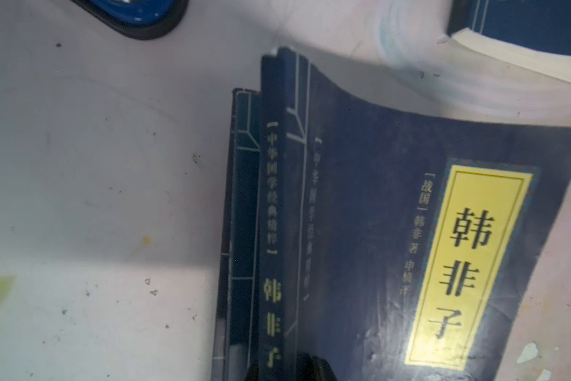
Measured in the wrist cam image, the dark blue book seen at (x=409, y=206)'s vertical distance from the end effector's aim line is 4.8 cm up.
Compared with the fingertips, the dark blue book seen at (x=409, y=206) sits off to the side by 5.1 cm right.
In the gripper's forward direction, the gap from the tips to the dark blue book seen at (x=409, y=206) measures 3.2 cm.
